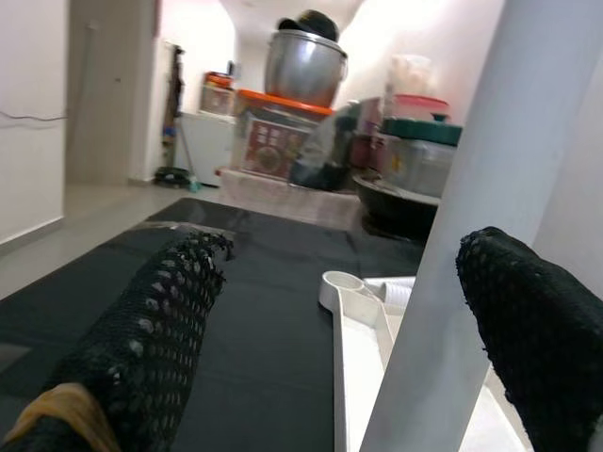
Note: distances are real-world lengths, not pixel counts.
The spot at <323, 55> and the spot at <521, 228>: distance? 128.4 centimetres
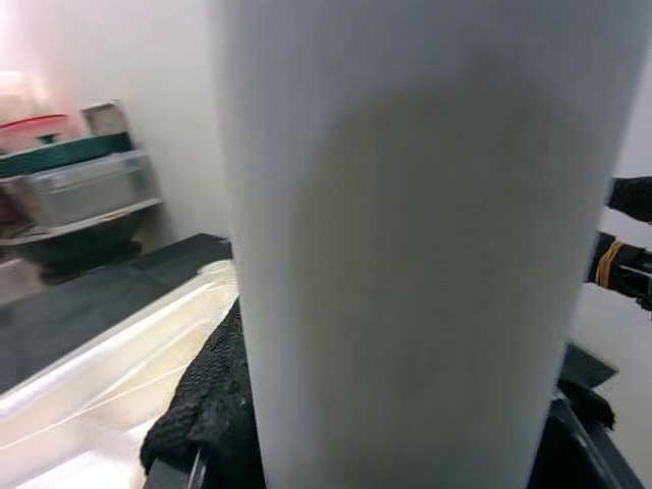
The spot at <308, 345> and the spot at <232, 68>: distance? 3.8 centimetres
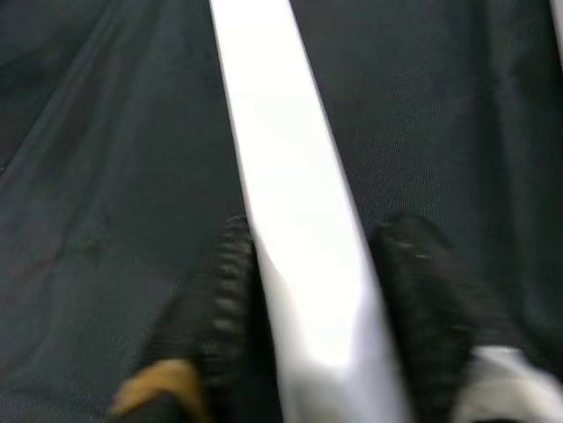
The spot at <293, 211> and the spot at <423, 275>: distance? 3.3 centimetres
